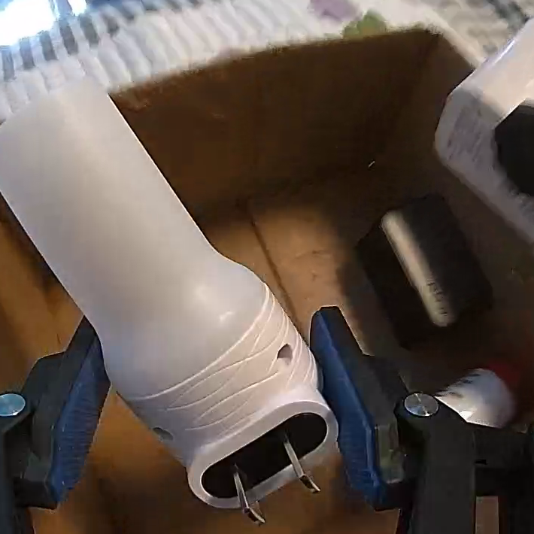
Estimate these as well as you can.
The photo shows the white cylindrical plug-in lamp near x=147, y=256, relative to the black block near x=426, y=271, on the left.
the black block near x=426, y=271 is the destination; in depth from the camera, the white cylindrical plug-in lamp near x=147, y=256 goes farther
